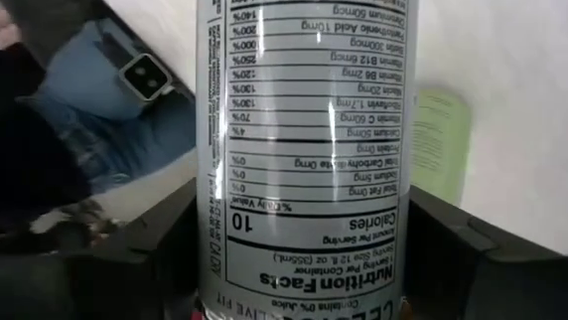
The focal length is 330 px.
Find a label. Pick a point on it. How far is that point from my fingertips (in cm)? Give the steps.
Where the fingertips would meet: pixel (300, 196), depth ≈ 10.9 cm
Label: pixel (306, 33), depth ≈ 6.4 cm
Ahead = object depth - fingertip depth = 6.4 - 10.9 = -4.5 cm
Right of the fingertips ≈ -0.3 cm
Down from the fingertips ≈ -4.0 cm
Total distance = √(ahead² + right² + down²) = √((-4.5)² + (-0.3)² + (-4.0)²) = 6.0 cm
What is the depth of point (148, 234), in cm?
6.7
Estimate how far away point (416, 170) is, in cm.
18.8
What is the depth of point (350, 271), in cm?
6.9
